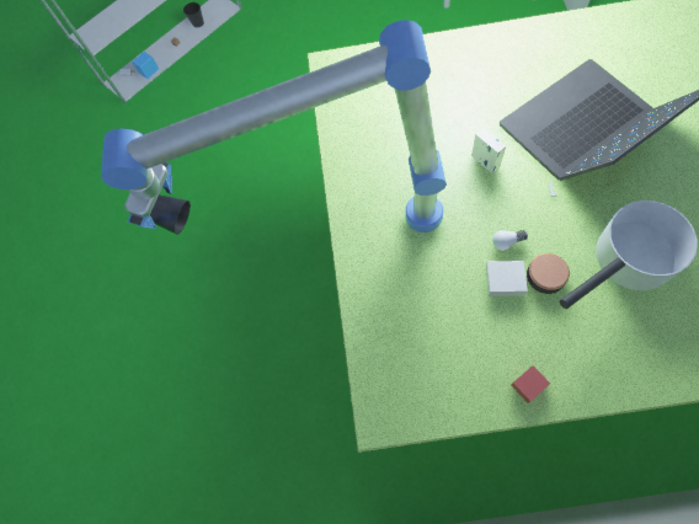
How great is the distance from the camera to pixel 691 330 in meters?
1.139

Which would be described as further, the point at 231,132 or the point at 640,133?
the point at 640,133

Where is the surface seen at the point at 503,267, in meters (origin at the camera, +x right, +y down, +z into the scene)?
(0.334, 0.012, 1.197)

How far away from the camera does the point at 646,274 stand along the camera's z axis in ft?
3.610

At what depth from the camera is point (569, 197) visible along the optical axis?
4.199 feet

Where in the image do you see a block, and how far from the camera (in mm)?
[531,384], 1100 mm

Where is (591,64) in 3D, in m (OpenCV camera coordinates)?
(0.619, -0.506, 1.404)

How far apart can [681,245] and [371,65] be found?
2.655ft

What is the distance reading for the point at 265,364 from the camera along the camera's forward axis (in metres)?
1.877

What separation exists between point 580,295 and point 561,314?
117 mm

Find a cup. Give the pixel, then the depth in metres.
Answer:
[169,213], 1.100 metres

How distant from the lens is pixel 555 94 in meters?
1.379

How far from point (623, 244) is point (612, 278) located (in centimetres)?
9.1

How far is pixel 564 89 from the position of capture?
4.537 ft

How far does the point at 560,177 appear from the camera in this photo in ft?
4.206

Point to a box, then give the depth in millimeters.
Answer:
[506, 278], 1187 millimeters

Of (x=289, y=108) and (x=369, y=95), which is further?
(x=369, y=95)

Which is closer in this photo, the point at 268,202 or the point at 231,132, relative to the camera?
the point at 231,132

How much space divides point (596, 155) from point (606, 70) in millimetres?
299

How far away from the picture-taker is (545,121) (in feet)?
4.434

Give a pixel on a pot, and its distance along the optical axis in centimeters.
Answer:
(643,246), 121.4 centimeters
